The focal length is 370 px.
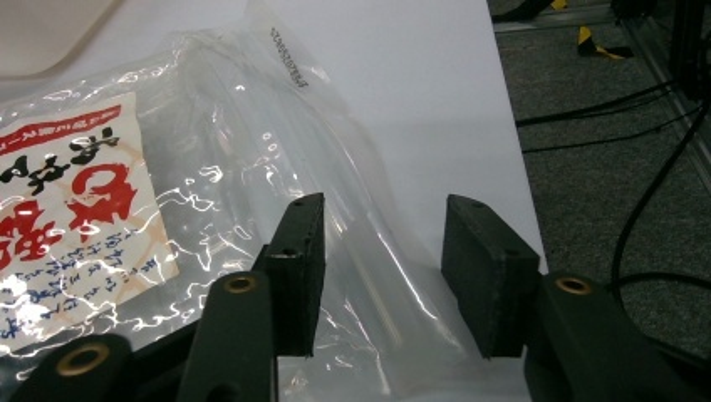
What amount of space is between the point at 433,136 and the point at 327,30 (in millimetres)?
94

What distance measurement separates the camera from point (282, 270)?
0.073 metres

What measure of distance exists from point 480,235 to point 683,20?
3.841 ft

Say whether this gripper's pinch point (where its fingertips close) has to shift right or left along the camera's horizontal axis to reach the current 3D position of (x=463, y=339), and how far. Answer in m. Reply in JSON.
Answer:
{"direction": "right", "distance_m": 0.022}

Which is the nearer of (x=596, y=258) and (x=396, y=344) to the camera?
(x=396, y=344)

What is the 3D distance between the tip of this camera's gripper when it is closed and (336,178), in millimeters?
33

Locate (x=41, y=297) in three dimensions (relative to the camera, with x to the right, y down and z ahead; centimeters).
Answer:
(-9.3, 2.8, 10.7)

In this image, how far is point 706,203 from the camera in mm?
785

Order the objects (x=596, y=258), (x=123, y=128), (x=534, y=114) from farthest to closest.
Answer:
(x=534, y=114) → (x=596, y=258) → (x=123, y=128)

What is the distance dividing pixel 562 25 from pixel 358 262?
130.8 cm

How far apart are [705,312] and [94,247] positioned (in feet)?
3.137

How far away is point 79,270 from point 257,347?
8.9cm

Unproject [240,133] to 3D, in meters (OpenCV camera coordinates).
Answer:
(-0.048, -0.029, 0.156)

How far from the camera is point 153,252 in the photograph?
0.375 ft

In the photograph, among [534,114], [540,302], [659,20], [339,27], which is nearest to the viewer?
[540,302]

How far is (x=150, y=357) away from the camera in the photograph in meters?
0.063

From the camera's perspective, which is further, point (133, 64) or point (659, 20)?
point (659, 20)

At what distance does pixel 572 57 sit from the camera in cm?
103.5

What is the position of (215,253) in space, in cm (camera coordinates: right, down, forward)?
(-4.8, 1.8, 12.7)

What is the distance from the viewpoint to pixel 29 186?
0.426 ft

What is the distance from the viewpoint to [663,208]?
793mm

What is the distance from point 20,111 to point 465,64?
0.233m

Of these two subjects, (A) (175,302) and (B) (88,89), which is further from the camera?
(B) (88,89)

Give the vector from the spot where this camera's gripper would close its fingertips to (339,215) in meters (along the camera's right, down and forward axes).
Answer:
(-0.014, -0.004, 0.010)

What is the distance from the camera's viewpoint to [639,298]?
0.709 meters

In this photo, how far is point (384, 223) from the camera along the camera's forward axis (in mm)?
123

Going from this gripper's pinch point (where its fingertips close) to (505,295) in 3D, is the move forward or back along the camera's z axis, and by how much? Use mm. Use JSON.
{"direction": "back", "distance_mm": 40}
